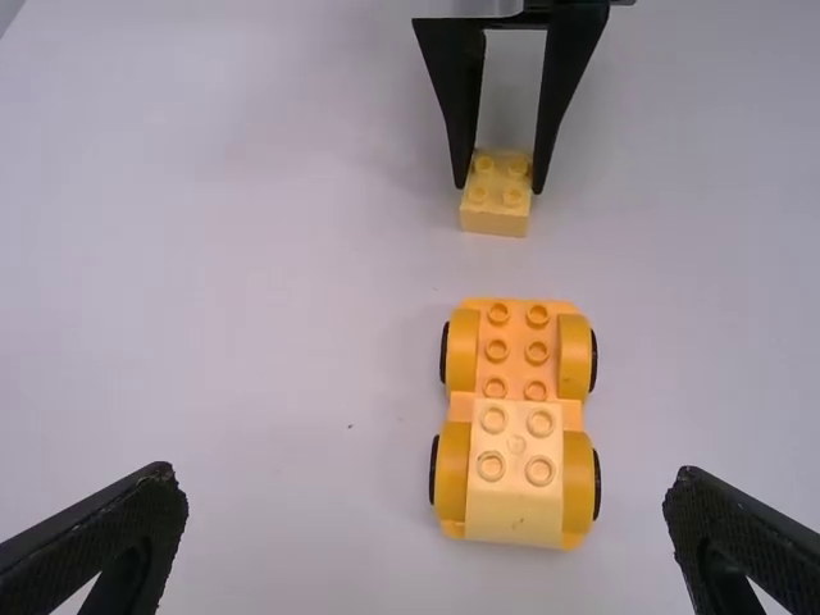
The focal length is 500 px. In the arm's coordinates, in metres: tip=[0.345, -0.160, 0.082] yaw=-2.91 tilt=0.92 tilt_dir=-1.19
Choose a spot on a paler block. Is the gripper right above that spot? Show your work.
Paler block: at (515, 468)
Where the gripper would land: (468, 518)
Gap right in the picture ≈ 0.017 m
Gap up in the picture ≈ 0.016 m
Picture right, in the arm's axes = (cos(yaw), sin(yaw)) = (cos(-2.91), sin(-2.91)) = (-0.973, -0.230)
Picture up, in the arm's axes = (-sin(yaw), cos(yaw)) = (0.230, -0.973)
Move = gap right × picture right + gap up × picture up = 0.017 × (-0.973, -0.230) + 0.016 × (0.230, -0.973) = (-0.013, -0.019) m
Goal = tip + move = (0.345, -0.160) + (-0.013, -0.019) = (0.332, -0.179) m
Distance to move = √((-0.013)² + (-0.019)²) = 0.023 m
Lined up (within 0.02 m)? 0.023 ≥ 0.02, so no
